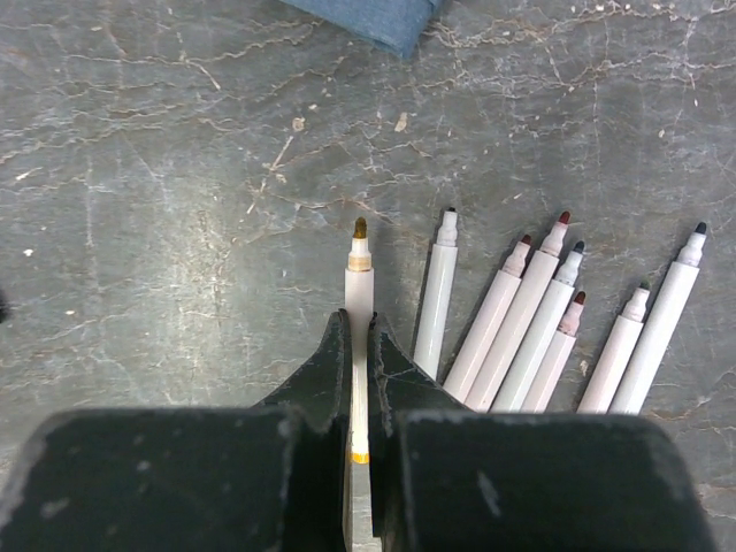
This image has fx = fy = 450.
camera-to-table located at (173, 173) distance: 6.3 inches.
measured depth of the spot at pixel (355, 280): 5.4 inches.
Euclidean the bare pen located at (360, 276)–the table located at (173, 173): 3.1 inches.
measured depth of the bare pen located at (360, 276): 5.4 inches.
